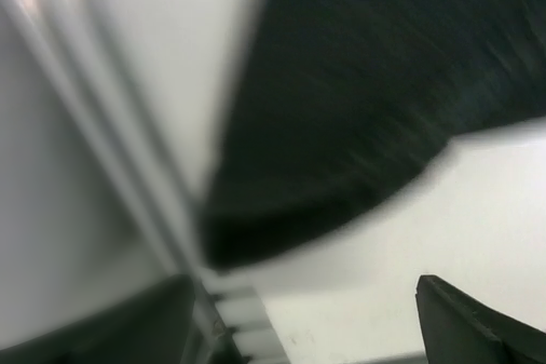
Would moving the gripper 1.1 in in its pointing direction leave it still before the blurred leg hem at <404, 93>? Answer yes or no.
yes

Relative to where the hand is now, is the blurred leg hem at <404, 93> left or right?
right

